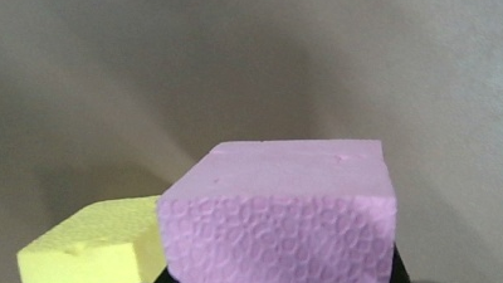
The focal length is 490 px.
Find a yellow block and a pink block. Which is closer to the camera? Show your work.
Yellow block: pixel (106, 249), depth ≈ 21.0 cm
Pink block: pixel (278, 228), depth ≈ 11.7 cm
Compare the depths: 11.7 < 21.0
Closer: pink block
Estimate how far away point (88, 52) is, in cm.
26.0
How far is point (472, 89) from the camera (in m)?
0.24
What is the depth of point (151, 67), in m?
0.26
